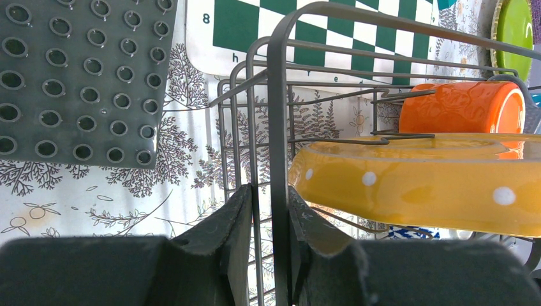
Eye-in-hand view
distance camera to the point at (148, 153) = 17.2 centimeters.
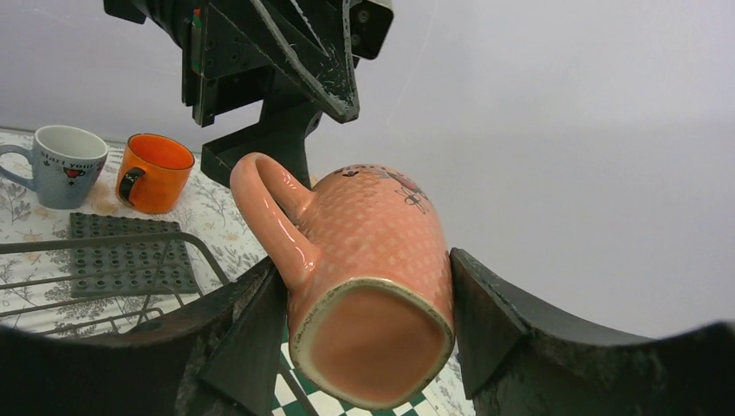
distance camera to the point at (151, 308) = 40.5 centimeters.
